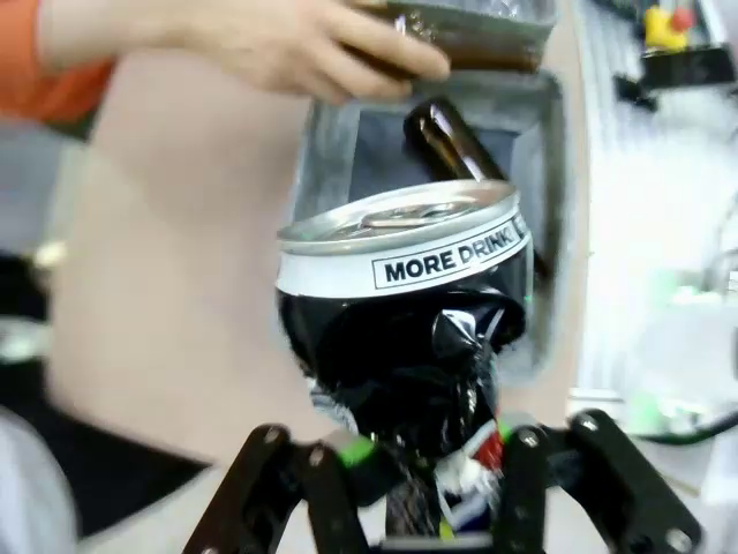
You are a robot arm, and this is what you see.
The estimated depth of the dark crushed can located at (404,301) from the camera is 9.2 cm.
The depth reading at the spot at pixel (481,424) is 10.1 cm.
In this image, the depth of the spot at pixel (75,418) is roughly 39.6 cm.
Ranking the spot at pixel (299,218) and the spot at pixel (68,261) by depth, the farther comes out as the spot at pixel (68,261).
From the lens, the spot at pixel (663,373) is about 45.2 cm away.
